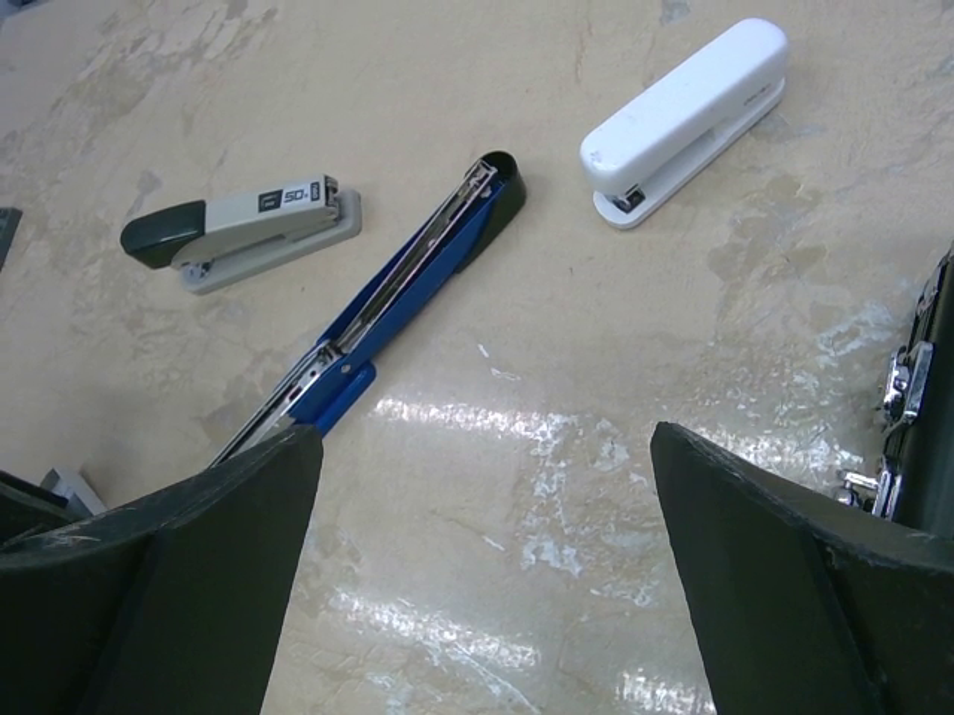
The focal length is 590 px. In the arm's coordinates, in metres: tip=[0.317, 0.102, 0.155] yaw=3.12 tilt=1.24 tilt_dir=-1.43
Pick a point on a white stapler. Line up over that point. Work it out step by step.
White stapler: pixel (664, 137)
Spot straight below the gripper: (614, 493)
Offset right in the image ~ 0.045 m
Offset up in the image ~ 0.145 m
Image right, in the arm's axes = (cos(yaw), sin(yaw)) = (cos(3.12), sin(3.12)) = (-1.000, 0.022)
Image up, in the arm's axes = (-sin(yaw), cos(yaw)) = (-0.022, -1.000)
Move = offset right * image right + offset up * image up = 0.045 * (-1.000, 0.022) + 0.145 * (-0.022, -1.000) = (-0.048, -0.144) m
Target = tip + move = (0.317, 0.102) + (-0.048, -0.144) = (0.269, -0.042) m
Distance to move = sqrt((-0.048)**2 + (-0.144)**2) = 0.152 m
Lined up already (within 0.02 m)? 0.152 >= 0.02, so no
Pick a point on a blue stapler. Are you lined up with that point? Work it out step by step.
Blue stapler: pixel (333, 376)
Spot straight below the gripper: (614, 493)
Offset right in the image ~ -0.144 m
Offset up in the image ~ 0.068 m
Image right, in the arm's axes = (cos(yaw), sin(yaw)) = (cos(3.12), sin(3.12)) = (-1.000, 0.022)
Image up, in the arm's axes = (-sin(yaw), cos(yaw)) = (-0.022, -1.000)
Move = offset right * image right + offset up * image up = -0.144 * (-1.000, 0.022) + 0.068 * (-0.022, -1.000) = (0.143, -0.071) m
Target = tip + move = (0.317, 0.102) + (0.143, -0.071) = (0.460, 0.031) m
Distance to move = sqrt(0.143**2 + (-0.071)**2) = 0.160 m
Lined up (within 0.02 m)? 0.160 >= 0.02, so no
